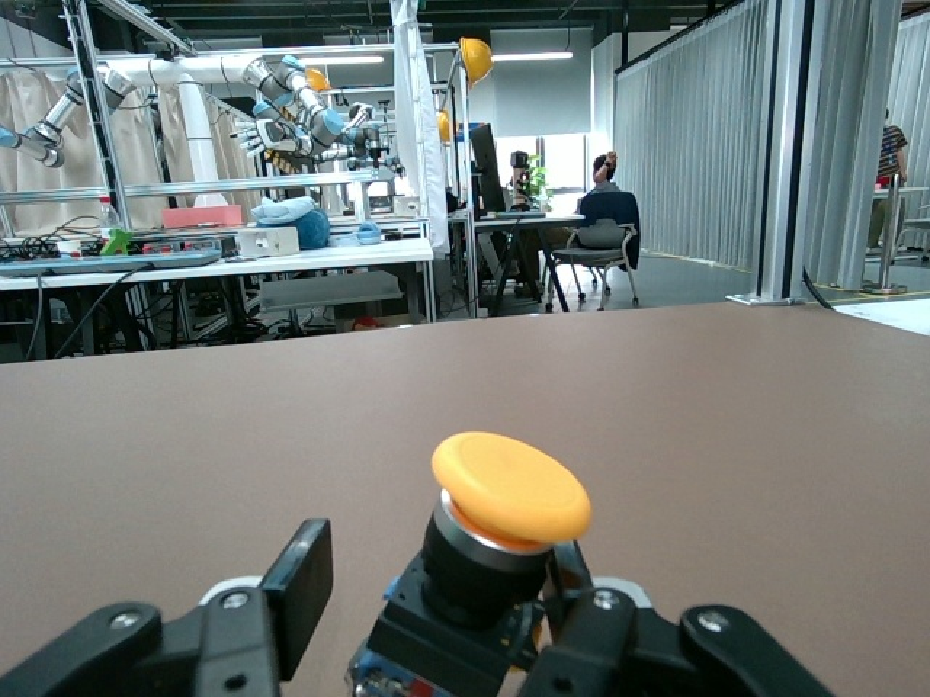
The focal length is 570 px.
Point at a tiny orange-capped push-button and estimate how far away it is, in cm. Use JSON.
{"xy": [518, 494], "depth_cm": 12.5}
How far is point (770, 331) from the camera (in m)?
0.515
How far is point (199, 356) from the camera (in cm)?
55.5
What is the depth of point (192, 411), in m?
0.409
